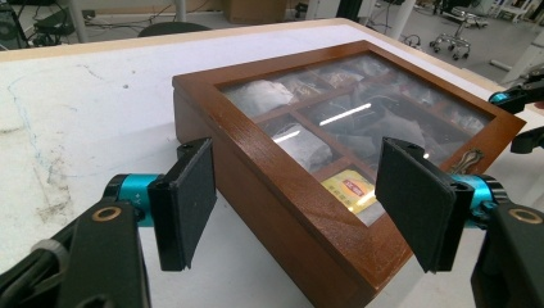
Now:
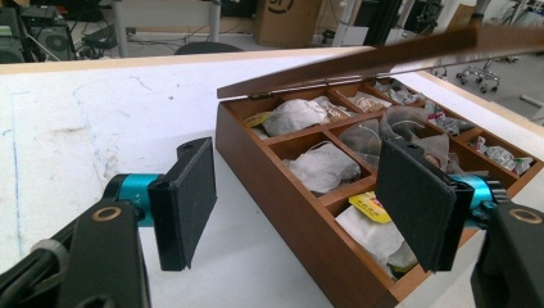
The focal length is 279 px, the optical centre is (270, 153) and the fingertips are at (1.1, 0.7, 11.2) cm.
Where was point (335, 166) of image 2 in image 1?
[304, 150]
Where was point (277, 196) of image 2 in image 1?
[244, 188]
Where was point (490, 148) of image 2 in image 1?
[464, 117]
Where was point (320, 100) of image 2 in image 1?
[287, 79]
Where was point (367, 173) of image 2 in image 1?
[339, 155]
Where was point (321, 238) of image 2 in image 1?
[291, 231]
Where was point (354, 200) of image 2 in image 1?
[326, 186]
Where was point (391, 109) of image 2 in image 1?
[363, 83]
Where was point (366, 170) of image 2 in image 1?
[337, 151]
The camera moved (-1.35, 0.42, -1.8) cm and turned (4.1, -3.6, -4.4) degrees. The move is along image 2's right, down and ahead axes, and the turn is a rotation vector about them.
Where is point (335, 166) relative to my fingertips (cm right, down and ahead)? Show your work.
Match in image 1: (304, 150)
Lens distortion: small
Corrected for the turn = (304, 150) rotated by (-4.1, 3.6, 4.4) degrees = (321, 173)
Disparity in x = 321 - 335 = -14 px
Pixels from centre = 321 - 270 = 51 px
Depth = (focal length * move right - pixels from centre * move ahead) / disparity = (279 * (-1.35) - 51 * (-1.8)) / (-14) = (-376.65 - (-91.8)) / (-14) = -284.85 / (-14) = 20.3 cm
Right of the camera = (x - centre x) * depth / focal length = (335 - 270) * 20.3 / 279 = 4.7 cm
Down from the camera = (y - centre y) * depth / focal length = (166 - 153) * 20.3 / 279 = 0.9 cm
Offset = (right, down, depth) - fingertips = (4.7, 0.9, 20.3) - (1.1, 0.7, 11.2) = (3.6, 0.2, 9.1) cm
Would closing now pinch that exact spot? no
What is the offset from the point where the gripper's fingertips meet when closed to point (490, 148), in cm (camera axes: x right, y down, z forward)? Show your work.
Match in image 1: (464, 117)
Lens distortion: small
Corrected for the turn = (464, 117) rotated by (-4.1, 3.6, 4.4) degrees = (492, 152)
Disparity in y = 152 - 148 = 4 px, too small to triangulate
Depth by eye ≈ 27.6 cm
Right of the camera ≈ 22.1 cm
Down from the camera ≈ -0.5 cm
Offset = (right, down, depth) - fingertips = (22.1, -0.5, 27.6) - (1.1, 0.7, 11.2) = (21.0, -1.2, 16.4) cm
Would closing now pinch that exact spot? no
